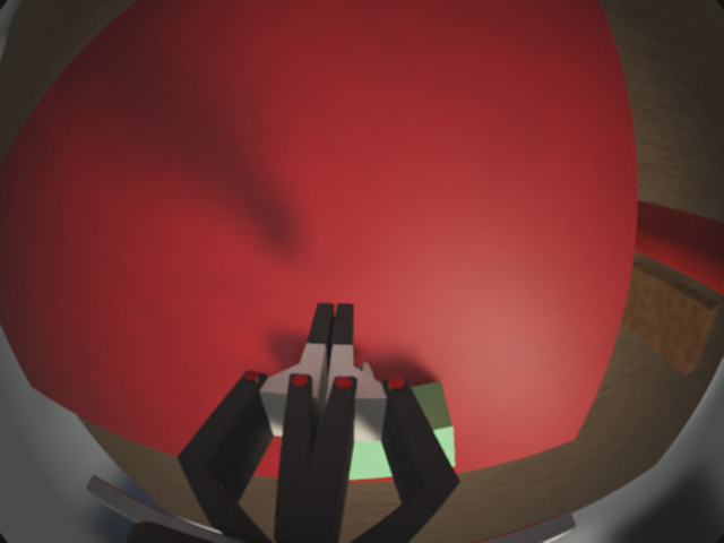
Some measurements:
Measured against the claw, pixel (621, 205) lies right.
Centering the tool tip on pixel (388, 46) calls for a sideways translation of 1 in right.
Aiming the end effector at pixel (621, 205) requires, in the camera image, a move up.
Pixel (621, 205) sits 5 in from the camera.
The z-distance from the camera to pixel (388, 46) is 5 in.
Moving straight along its axis, the tool tip reaches the level of pixel (85, 356) after 2 in.
The off-center distance of pixel (85, 356) from the gripper centerline is 14 in left.
